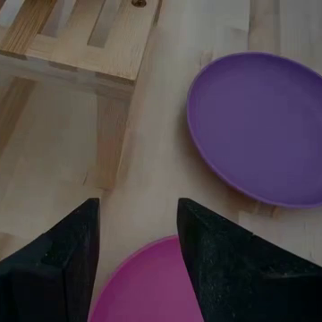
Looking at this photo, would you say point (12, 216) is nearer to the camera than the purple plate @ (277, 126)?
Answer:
Yes
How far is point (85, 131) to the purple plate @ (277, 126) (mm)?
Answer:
The distance from point (85, 131) to the purple plate @ (277, 126) is 225 millimetres.
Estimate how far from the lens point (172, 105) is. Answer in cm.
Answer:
The z-distance from the camera to point (172, 105) is 35.7 centimetres.
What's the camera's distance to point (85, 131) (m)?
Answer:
The camera sees point (85, 131) at a depth of 0.319 metres.
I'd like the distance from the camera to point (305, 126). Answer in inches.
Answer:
Point (305, 126) appears at a camera distance of 14.6 inches.
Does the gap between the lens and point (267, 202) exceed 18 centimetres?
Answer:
Yes
